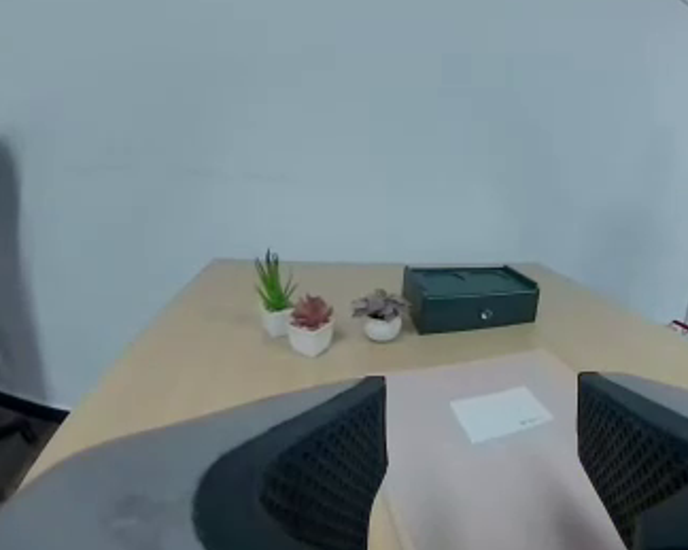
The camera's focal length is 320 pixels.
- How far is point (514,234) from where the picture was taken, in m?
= 0.972
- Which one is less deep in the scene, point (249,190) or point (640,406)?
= point (640,406)
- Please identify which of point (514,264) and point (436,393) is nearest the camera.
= point (436,393)
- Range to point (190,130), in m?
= 0.881
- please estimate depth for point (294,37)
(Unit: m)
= 0.797
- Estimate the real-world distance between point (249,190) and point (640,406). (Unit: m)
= 0.981
